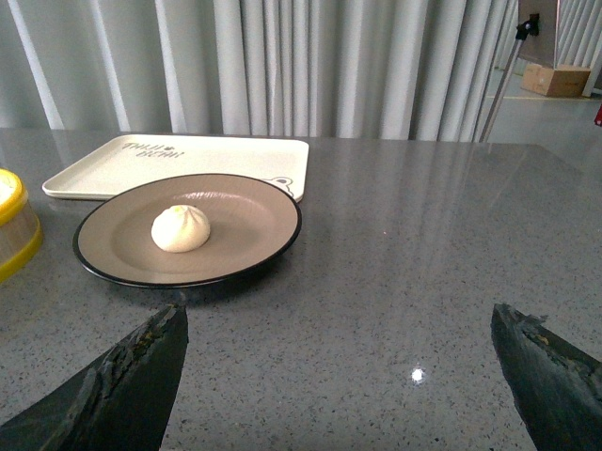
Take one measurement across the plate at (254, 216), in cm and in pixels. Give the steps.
Real size: about 21.8 cm
Edge pixels: (74, 241), (300, 220)
Apparent size = sqrt((300 - 74)^2 + (241 - 220)^2) = 227 px
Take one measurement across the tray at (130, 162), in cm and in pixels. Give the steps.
Real size: about 38.5 cm
Edge pixels: (69, 167), (306, 168)
Apparent size = sqrt((306 - 69)^2 + (168 - 167)^2) = 237 px
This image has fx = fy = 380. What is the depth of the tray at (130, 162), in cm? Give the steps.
Distance = focal length * real size / apparent size = 380 * 38.5 / 237 = 61.7 cm
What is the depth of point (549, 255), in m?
0.426
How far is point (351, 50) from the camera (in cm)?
72.1
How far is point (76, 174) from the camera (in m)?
0.601
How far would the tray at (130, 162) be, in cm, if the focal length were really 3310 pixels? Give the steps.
Distance = focal length * real size / apparent size = 3310 * 38.5 / 237 = 537.7 cm
